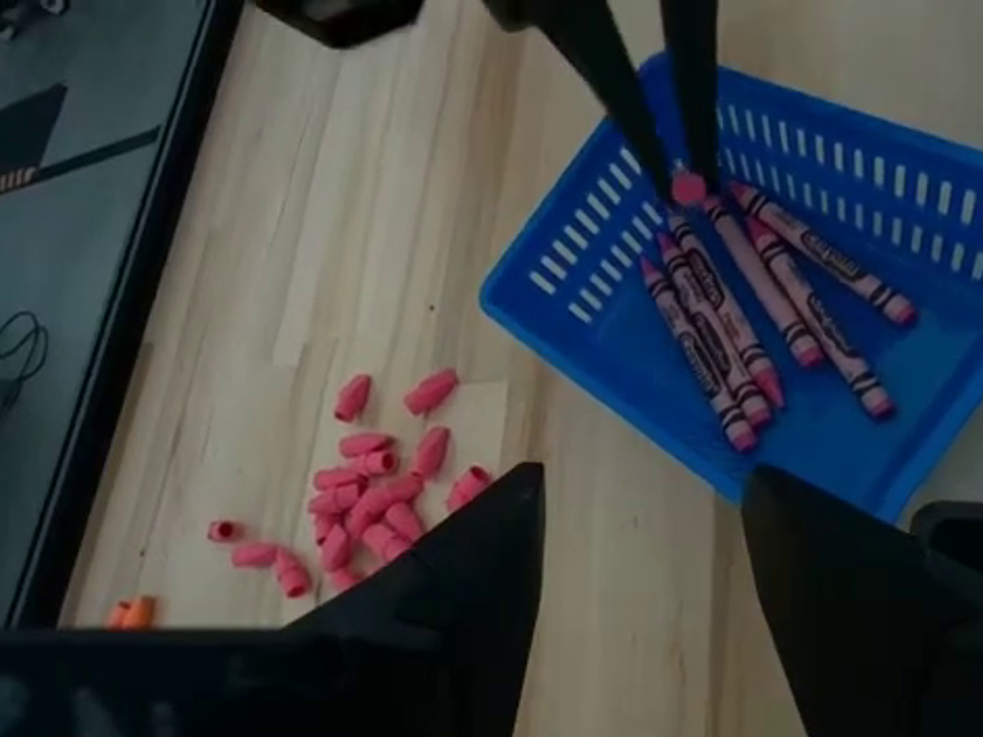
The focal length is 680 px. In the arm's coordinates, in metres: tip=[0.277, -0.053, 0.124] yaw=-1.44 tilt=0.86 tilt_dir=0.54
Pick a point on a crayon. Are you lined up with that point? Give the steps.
Crayon: pixel (836, 263)
Where the gripper would land, going straight down: (795, 591)
Offset right in the image ≈ 0.030 m
Offset up in the image ≈ 0.105 m
Image right, in the arm's axes = (cos(yaw), sin(yaw)) = (cos(-1.44), sin(-1.44)) = (0.130, -0.991)
Image up, in the arm's axes = (-sin(yaw), cos(yaw)) = (0.991, 0.130)
Move = offset right × image right + offset up × image up = 0.030 × (0.130, -0.991) + 0.105 × (0.991, 0.130) = (0.108, -0.016) m
Goal = tip + move = (0.277, -0.053) + (0.108, -0.016) = (0.385, -0.069) m
Length of the move = √(0.108² + (-0.016)²) = 0.109 m
Lined up (within 0.02 m)? 0.109 ≥ 0.02, so no
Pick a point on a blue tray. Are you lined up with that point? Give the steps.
Blue tray: pixel (975, 230)
Where the gripper would land, going straight down: (795, 591)
Offset right in the image ≈ 0.070 m
Offset up in the image ≈ 0.093 m
Image right, in the arm's axes = (cos(yaw), sin(yaw)) = (cos(-1.44), sin(-1.44)) = (0.130, -0.991)
Image up, in the arm's axes = (-sin(yaw), cos(yaw)) = (0.991, 0.130)
Move = offset right × image right + offset up × image up = 0.070 × (0.130, -0.991) + 0.093 × (0.991, 0.130) = (0.101, -0.057) m
Goal = tip + move = (0.277, -0.053) + (0.101, -0.057) = (0.378, -0.110) m
Length of the move = √(0.101² + (-0.057)²) = 0.116 m
Lined up (within 0.02 m)? 0.116 ≥ 0.02, so no
